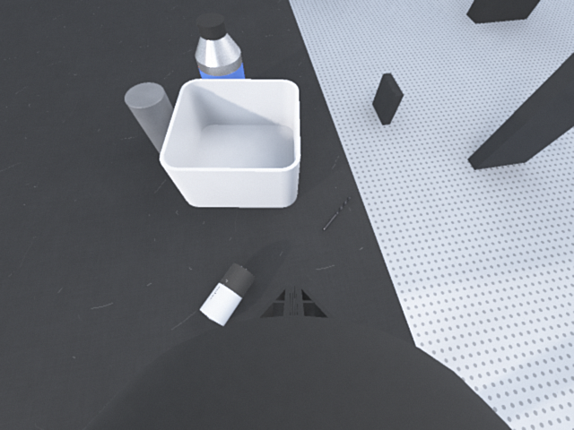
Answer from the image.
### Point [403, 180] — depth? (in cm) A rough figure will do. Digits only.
137

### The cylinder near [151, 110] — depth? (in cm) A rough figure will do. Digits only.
26

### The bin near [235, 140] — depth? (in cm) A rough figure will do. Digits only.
33

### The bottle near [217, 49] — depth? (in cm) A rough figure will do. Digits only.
28

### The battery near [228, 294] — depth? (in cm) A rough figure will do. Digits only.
22

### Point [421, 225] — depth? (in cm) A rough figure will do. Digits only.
124

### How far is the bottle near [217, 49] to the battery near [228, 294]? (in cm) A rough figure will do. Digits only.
26

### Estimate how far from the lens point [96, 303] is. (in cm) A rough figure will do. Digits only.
24

